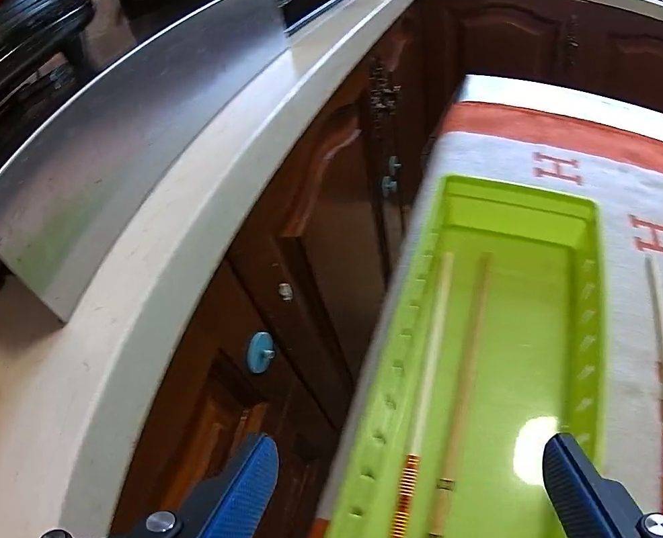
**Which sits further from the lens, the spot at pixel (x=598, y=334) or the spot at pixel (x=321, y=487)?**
The spot at pixel (x=321, y=487)

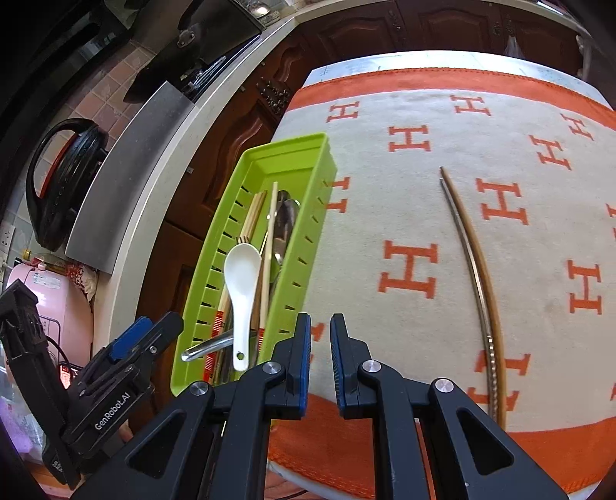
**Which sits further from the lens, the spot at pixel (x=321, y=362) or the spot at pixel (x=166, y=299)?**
The spot at pixel (x=166, y=299)

